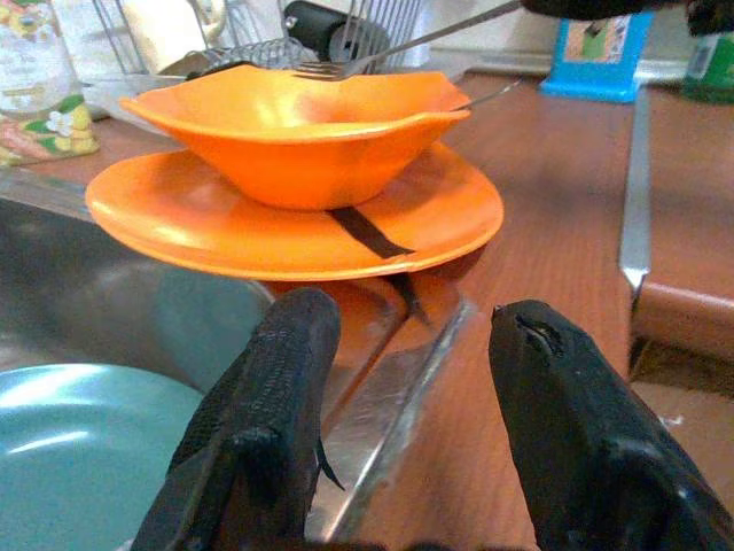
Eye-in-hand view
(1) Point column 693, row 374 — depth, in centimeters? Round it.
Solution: 25
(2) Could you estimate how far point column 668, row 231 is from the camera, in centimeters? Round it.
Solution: 27
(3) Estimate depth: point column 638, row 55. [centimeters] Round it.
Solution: 54
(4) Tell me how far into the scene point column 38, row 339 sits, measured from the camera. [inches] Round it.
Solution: 14
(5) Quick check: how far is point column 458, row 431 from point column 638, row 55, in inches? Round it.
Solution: 22
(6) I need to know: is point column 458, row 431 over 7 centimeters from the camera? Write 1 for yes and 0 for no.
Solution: 1
